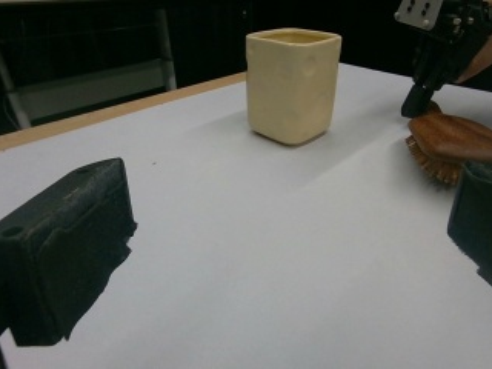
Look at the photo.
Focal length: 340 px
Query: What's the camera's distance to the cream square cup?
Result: Its depth is about 31.6 cm.
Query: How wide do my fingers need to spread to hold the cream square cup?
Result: 9.8 cm
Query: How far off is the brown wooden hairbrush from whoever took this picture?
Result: 30.2 cm, roughly.
